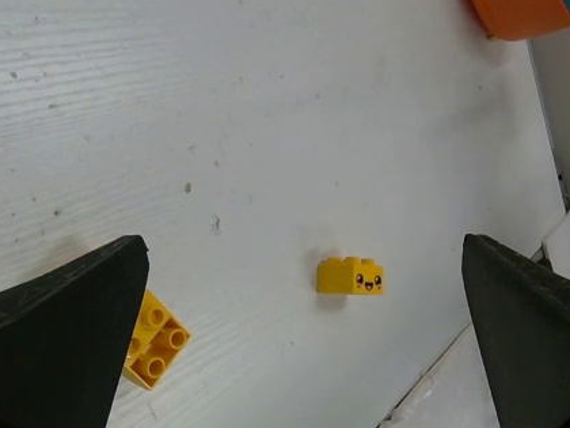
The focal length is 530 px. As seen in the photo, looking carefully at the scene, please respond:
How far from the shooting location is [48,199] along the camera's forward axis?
0.242 m

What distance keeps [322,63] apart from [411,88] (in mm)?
117

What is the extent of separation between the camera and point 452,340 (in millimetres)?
468

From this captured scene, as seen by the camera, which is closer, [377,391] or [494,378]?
[494,378]

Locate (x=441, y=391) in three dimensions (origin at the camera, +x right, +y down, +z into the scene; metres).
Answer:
(0.131, 0.148, 0.441)

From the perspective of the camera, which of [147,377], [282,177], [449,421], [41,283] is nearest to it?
[41,283]

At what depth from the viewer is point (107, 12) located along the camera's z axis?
26.8 centimetres

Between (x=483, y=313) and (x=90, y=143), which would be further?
(x=90, y=143)

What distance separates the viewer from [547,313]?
3.63 inches

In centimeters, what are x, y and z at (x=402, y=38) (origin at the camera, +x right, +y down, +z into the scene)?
(10.4, -15.5, 45.6)

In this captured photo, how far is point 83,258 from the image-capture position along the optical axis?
0.415 feet

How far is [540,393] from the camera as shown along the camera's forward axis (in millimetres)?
97

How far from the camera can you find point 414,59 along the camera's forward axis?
46.6 cm

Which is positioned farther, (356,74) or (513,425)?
(356,74)

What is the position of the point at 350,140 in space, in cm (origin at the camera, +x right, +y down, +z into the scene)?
(4.9, -5.5, 39.3)

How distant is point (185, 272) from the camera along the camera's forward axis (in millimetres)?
287

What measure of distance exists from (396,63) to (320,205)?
0.164 meters

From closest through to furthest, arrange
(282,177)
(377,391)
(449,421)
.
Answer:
1. (282,177)
2. (377,391)
3. (449,421)

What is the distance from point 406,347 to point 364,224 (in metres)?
0.106

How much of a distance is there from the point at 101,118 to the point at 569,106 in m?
0.698

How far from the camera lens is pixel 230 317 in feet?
1.002

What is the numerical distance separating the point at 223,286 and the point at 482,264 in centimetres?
19.4

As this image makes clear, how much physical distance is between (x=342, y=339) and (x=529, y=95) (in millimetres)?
464
